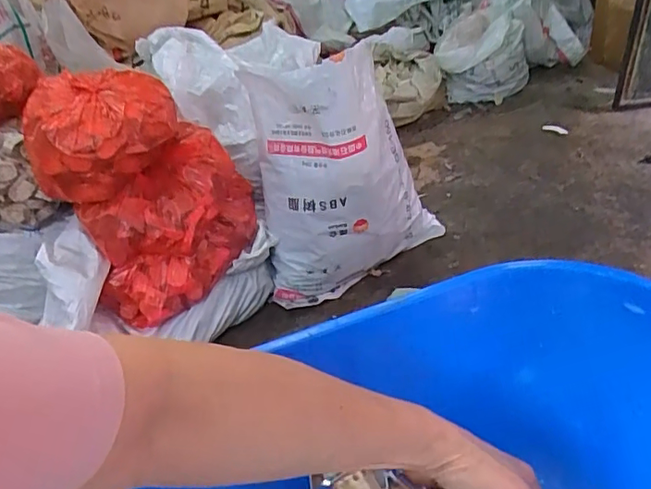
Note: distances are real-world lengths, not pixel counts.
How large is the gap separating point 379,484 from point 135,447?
18.3 cm

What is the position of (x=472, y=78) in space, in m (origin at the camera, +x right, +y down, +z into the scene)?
(0.583, -0.660, 2.086)

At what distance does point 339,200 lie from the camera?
112.7 centimetres

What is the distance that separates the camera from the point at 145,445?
0.25 meters

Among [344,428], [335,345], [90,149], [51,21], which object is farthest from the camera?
[51,21]

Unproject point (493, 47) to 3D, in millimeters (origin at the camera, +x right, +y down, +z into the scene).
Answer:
(676, -791, 2112)

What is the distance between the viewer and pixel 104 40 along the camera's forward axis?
71.10 inches

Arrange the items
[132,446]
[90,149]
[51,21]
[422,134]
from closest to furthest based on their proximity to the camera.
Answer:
1. [132,446]
2. [90,149]
3. [51,21]
4. [422,134]

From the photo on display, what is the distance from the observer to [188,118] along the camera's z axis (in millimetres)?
1398

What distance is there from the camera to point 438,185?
1.71 m

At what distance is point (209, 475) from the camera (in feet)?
0.93

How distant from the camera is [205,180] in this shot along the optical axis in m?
1.12

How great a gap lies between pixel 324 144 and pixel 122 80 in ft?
1.37

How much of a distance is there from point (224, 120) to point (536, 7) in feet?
5.54

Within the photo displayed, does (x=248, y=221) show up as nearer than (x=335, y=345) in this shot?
No

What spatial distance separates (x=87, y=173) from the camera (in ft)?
3.18

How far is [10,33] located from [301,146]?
87.9 cm

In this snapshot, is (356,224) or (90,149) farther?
(356,224)

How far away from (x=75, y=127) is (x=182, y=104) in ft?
1.53

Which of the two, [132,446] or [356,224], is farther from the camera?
[356,224]

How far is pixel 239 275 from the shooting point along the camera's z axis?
3.995 feet

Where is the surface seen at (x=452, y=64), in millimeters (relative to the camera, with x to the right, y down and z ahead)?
(513, -726, 2118)

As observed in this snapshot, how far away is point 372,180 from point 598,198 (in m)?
0.79
